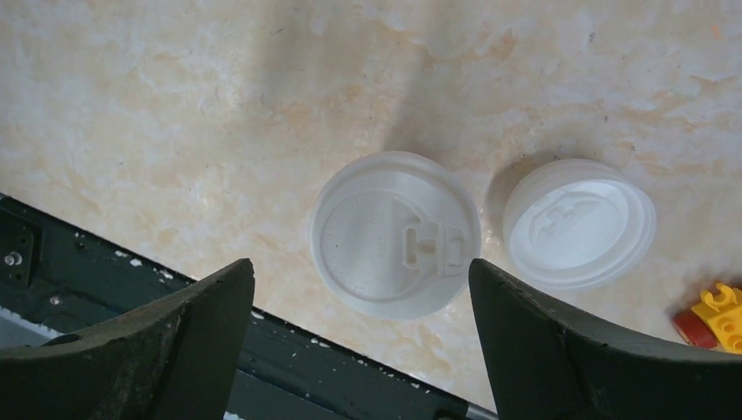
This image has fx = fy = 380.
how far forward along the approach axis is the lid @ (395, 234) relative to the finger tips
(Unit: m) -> 0.032
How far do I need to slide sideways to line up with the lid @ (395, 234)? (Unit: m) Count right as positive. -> 0.016
